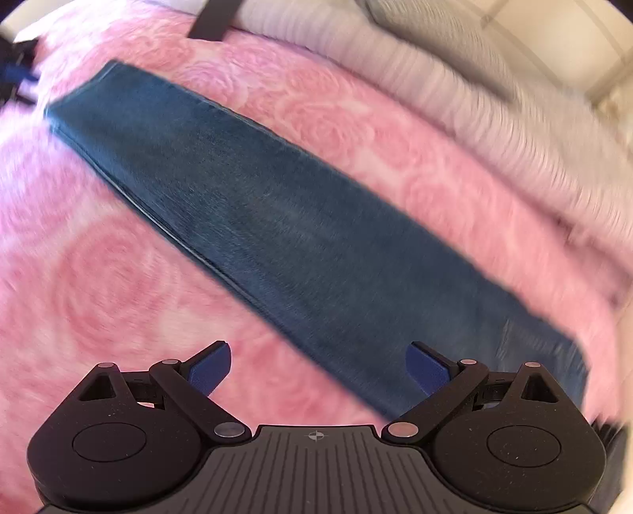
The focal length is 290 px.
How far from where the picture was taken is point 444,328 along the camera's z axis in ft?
0.939

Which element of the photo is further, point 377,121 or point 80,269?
point 377,121

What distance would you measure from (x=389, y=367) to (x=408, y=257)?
0.124 m

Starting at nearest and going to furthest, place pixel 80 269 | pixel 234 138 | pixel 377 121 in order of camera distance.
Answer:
pixel 80 269 < pixel 234 138 < pixel 377 121

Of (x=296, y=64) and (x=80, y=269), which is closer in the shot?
(x=80, y=269)

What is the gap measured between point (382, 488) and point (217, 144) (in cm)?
32.8

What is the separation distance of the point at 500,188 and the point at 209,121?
0.513 m

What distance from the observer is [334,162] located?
1.121ft

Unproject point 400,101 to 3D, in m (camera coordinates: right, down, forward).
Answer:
(0.164, -0.307, 0.449)

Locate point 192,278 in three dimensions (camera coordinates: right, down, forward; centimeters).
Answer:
(-9.6, 0.5, 23.2)

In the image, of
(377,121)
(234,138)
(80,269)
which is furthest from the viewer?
(377,121)

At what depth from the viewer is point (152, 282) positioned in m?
0.219

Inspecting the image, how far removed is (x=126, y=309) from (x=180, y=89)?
0.292 metres

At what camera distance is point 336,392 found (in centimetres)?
23.0

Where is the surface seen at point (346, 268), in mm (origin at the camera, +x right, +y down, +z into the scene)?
(36, -4, 280)

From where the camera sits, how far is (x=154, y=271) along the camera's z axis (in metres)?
0.223

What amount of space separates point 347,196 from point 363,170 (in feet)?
0.213

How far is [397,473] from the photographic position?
0.143 ft

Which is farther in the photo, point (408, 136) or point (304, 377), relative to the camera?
point (408, 136)

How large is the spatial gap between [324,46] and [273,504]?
0.577 metres

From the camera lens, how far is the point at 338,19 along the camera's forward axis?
14.91 inches

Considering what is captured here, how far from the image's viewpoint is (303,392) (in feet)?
0.732

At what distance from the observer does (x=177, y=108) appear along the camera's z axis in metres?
0.296
